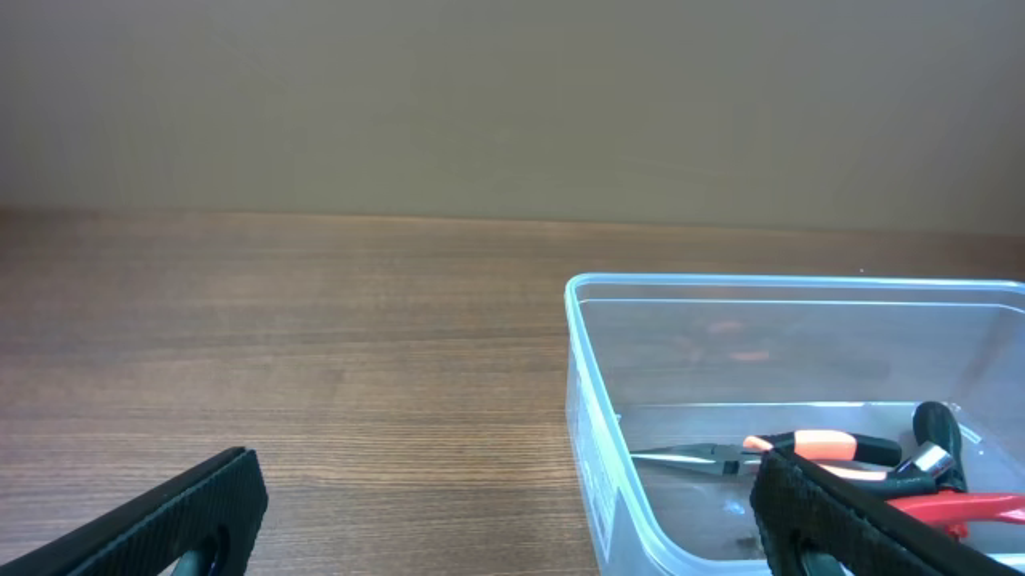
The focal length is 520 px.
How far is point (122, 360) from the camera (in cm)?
36.6
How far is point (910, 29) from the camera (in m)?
0.548
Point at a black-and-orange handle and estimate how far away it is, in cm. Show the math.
Position in the image: (817, 445)
Endpoints: (745, 439), (900, 451)
Size in pixels = sqrt((900 - 745)^2 + (451 - 439)^2) = 155 px
Real size: about 9.7 cm
Depth = focal length * real size / size in pixels = 520 * 9.7 / 155 = 32.5 cm
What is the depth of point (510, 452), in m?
0.317
